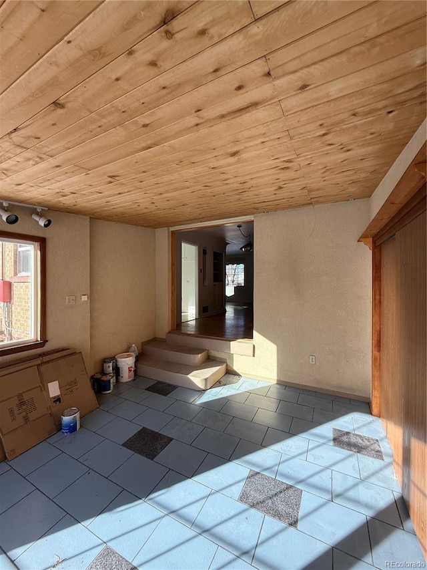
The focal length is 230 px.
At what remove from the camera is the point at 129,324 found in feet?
13.1

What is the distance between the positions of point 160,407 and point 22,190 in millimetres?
2719

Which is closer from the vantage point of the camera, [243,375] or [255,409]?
[255,409]

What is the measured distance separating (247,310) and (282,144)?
21.7 feet

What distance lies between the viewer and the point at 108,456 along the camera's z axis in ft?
6.68

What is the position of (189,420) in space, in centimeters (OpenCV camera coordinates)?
(-27, 148, 253)

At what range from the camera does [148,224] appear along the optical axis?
4.04m

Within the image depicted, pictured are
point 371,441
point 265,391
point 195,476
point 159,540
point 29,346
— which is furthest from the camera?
point 265,391

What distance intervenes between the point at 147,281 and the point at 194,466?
312 centimetres

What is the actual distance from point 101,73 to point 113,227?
119 inches

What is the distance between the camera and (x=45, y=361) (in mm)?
2650

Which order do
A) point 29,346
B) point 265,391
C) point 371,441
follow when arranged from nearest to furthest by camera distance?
point 371,441
point 29,346
point 265,391

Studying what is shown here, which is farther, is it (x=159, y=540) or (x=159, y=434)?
(x=159, y=434)

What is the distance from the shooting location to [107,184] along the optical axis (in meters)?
2.10

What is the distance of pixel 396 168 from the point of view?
1.70 m

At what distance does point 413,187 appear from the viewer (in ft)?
4.41

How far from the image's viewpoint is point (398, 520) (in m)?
1.49

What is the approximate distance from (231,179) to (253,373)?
2787 millimetres

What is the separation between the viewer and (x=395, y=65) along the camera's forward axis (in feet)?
3.01

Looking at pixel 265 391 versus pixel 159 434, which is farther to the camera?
pixel 265 391

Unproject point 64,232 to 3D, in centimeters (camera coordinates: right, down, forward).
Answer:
(-194, -68, 301)

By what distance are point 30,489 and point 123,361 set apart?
183cm

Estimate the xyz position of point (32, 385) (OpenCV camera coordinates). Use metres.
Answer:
(-1.90, 1.06, 2.43)
